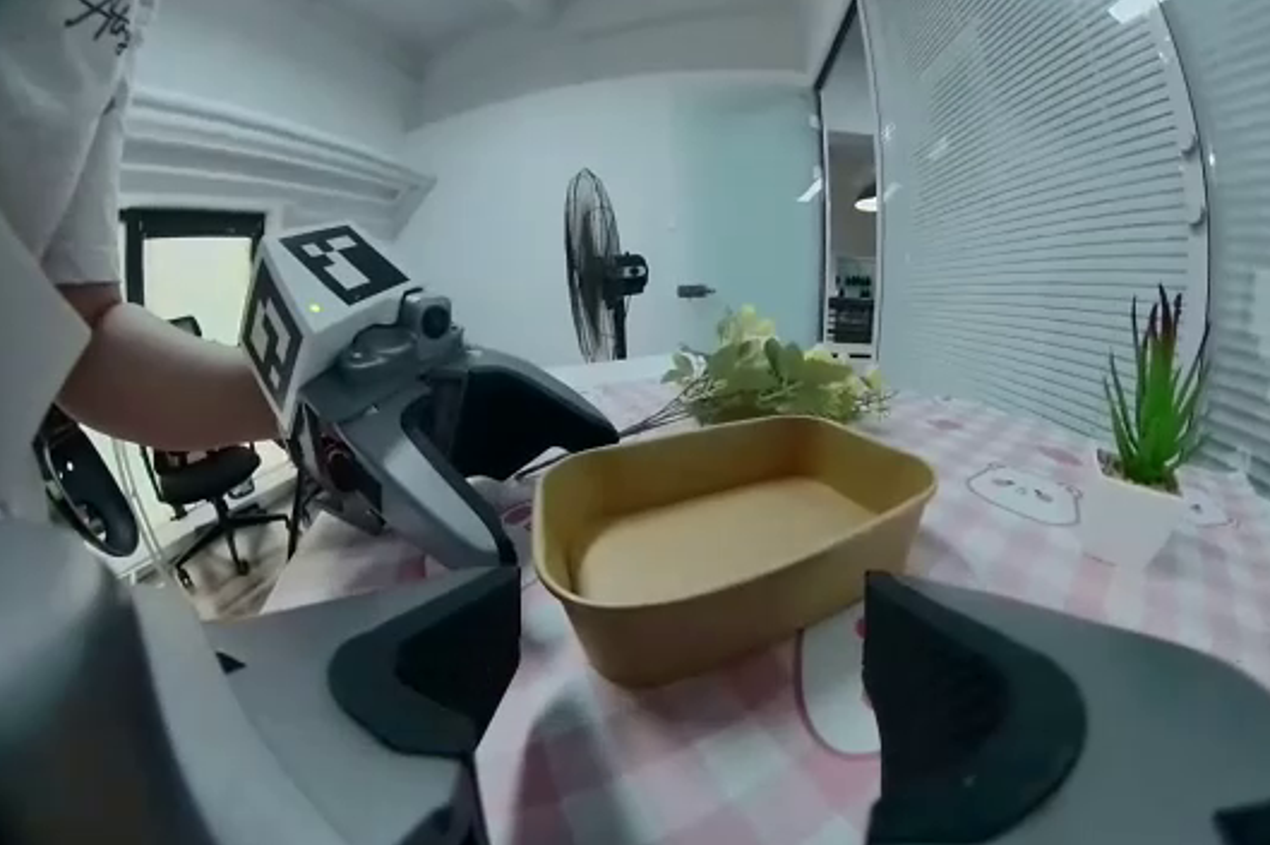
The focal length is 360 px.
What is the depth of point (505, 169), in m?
2.171
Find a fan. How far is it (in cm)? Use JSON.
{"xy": [608, 277], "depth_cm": 129.6}
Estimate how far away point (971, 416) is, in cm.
34.3
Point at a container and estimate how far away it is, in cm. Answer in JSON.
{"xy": [687, 548], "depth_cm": 17.1}
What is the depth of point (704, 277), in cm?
221.9
